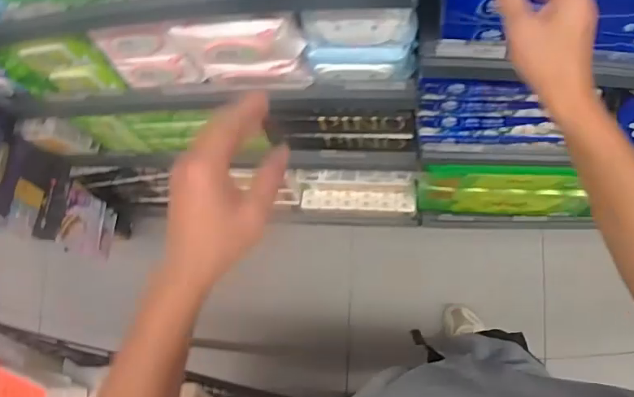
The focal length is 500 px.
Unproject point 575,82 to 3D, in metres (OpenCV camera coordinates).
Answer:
(0.191, -0.086, 0.332)

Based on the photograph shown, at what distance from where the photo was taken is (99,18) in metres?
0.69

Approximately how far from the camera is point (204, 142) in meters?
0.34

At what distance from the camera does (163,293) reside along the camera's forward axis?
0.34 m

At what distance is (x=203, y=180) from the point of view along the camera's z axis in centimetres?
34.0

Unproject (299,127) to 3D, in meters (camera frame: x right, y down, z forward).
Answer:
(-0.038, -0.146, 1.035)

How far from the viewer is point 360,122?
3.311ft

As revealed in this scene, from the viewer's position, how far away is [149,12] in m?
0.67

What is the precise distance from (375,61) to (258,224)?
0.45m

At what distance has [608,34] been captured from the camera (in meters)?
0.60

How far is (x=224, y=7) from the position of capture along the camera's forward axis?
2.128ft

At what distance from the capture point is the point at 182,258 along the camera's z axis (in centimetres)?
33.8

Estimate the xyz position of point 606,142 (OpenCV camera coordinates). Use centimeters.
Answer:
(21.8, -4.1, 33.4)
